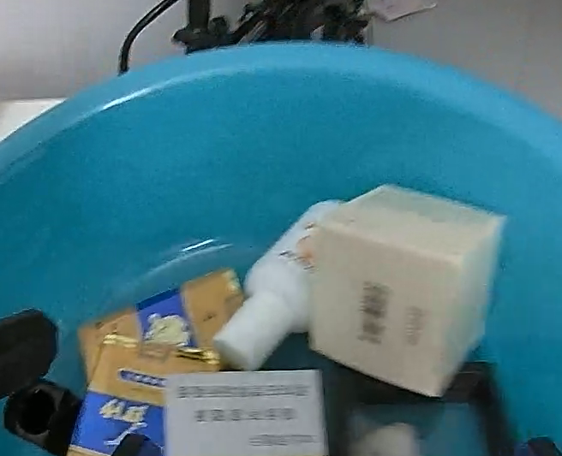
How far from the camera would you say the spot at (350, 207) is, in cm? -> 20.7 cm.
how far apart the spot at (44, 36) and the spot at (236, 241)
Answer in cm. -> 83.4 cm.
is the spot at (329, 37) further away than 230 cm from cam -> No.
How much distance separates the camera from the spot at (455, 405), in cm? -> 20.2 cm.
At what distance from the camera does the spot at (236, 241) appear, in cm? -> 28.3 cm.
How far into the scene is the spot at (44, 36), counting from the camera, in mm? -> 887 mm.
